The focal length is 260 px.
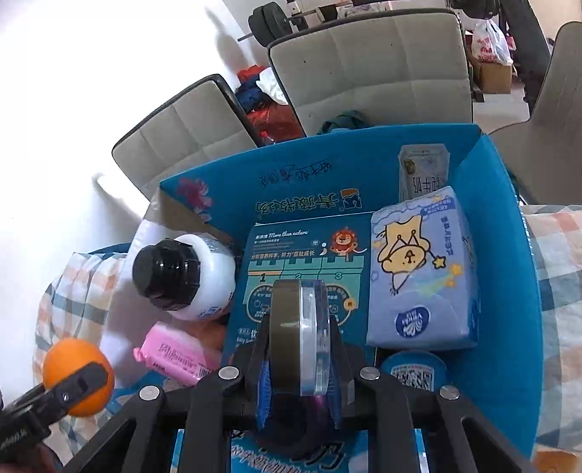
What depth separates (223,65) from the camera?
1.342 metres

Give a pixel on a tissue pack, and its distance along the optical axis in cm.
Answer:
[422, 272], 13.5 cm

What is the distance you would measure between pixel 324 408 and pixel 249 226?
8.12 inches

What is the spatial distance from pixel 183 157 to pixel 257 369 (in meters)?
0.660

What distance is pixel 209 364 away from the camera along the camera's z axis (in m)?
0.212

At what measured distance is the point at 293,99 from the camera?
0.499 m

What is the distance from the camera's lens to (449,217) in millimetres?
135

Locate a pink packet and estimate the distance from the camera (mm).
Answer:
(176, 355), 201 mm

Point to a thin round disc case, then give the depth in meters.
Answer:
[296, 328], 0.097 meters

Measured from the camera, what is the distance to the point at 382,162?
192 millimetres

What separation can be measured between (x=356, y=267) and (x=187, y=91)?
0.557m

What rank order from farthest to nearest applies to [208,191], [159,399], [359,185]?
[208,191]
[359,185]
[159,399]

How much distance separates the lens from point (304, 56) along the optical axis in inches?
16.72

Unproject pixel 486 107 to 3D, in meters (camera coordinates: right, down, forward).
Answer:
(1.176, -0.814, 1.130)

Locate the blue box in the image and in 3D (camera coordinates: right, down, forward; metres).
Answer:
(501,264), at (0.120, 0.014, 0.115)

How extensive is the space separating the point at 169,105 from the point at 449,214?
0.626 metres

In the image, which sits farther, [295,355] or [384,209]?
[384,209]

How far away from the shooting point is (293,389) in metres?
0.093

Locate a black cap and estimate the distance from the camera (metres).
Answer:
(181,278), 0.188 metres

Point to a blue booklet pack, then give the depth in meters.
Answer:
(300,246), 0.217 meters

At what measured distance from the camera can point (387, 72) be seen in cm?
42.4

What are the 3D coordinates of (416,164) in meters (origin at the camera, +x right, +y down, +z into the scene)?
(0.096, -0.057, 0.181)

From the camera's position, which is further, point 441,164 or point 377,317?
point 441,164
